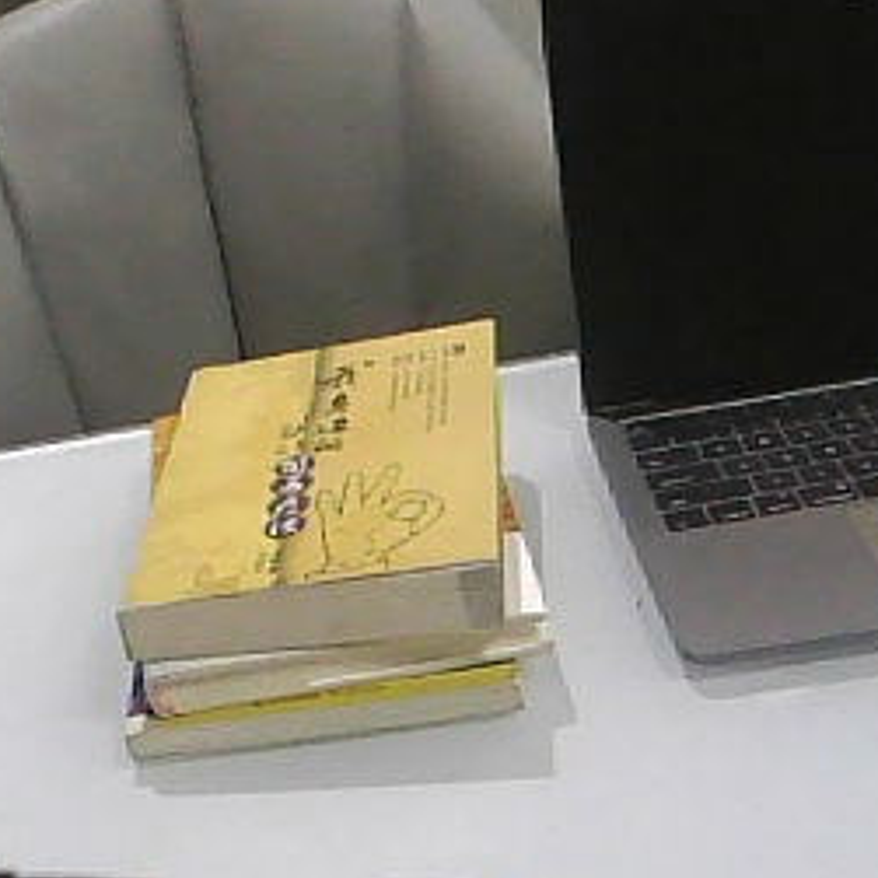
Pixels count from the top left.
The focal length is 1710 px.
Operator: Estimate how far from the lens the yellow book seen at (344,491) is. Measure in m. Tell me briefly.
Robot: Close to 0.686 meters.
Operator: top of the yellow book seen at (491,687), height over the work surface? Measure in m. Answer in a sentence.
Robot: Its top is 0.016 meters up.
